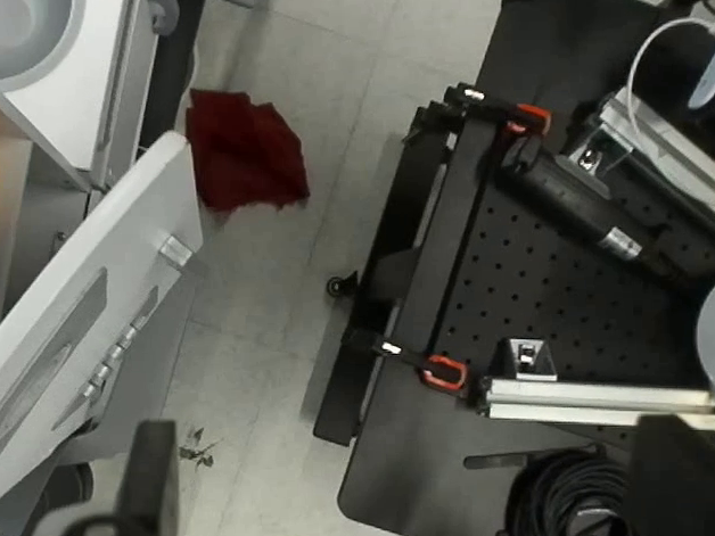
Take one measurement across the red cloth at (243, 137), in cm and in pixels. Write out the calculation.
Physical size ≈ 20.7 cm
Edge pixels: (235, 93), (255, 203)
Size in the image = √((255 - 235)² + (203 - 93)²) = 112 px
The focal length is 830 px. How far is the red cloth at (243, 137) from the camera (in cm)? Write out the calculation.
Depth = focal length · physical size / size in the image = 830 · 20.7 / 112 = 153.4 cm
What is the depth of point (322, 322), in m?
1.620
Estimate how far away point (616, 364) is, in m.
0.861
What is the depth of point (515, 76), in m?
0.854
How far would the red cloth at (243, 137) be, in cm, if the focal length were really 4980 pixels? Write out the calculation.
Depth = focal length · physical size / size in the image = 4980 · 20.7 / 112 = 920.4 cm
